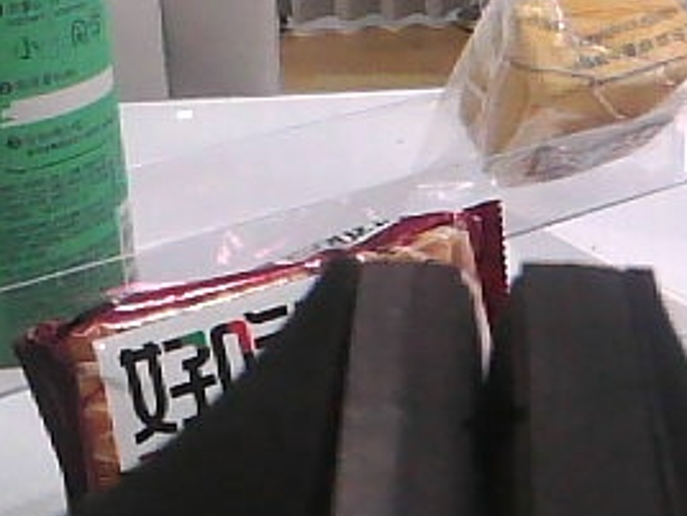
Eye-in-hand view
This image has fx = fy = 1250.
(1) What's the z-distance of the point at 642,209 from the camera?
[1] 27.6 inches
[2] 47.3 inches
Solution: 1
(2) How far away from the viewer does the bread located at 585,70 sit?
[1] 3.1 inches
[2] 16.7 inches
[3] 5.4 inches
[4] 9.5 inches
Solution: 2
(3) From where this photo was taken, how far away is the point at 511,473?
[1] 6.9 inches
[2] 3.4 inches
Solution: 2
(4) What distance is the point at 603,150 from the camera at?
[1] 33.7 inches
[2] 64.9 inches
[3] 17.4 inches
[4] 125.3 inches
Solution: 3
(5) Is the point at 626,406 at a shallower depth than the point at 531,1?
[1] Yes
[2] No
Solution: 1
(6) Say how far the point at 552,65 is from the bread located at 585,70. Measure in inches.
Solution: 0.5 inches
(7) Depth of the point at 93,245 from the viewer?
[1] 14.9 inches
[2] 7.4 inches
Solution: 1
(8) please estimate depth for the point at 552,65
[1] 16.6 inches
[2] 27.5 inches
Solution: 1
